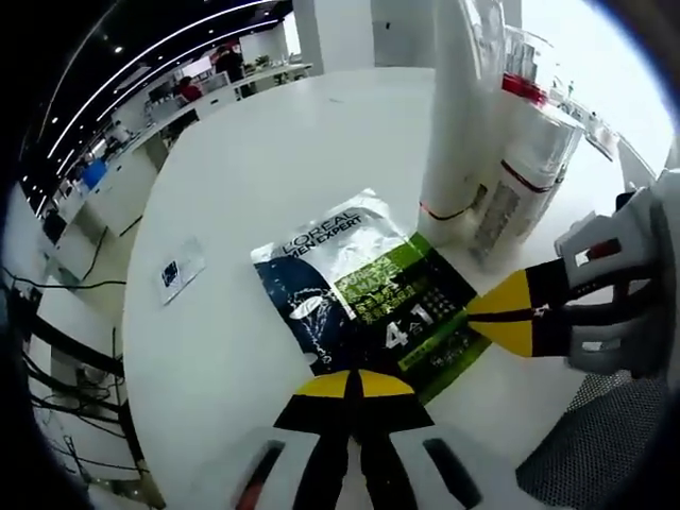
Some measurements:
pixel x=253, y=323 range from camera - 0.143 m
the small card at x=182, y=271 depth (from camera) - 0.177 m
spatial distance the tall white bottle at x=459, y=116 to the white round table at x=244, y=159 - 0.303 m
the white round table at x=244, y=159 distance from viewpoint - 0.278 m
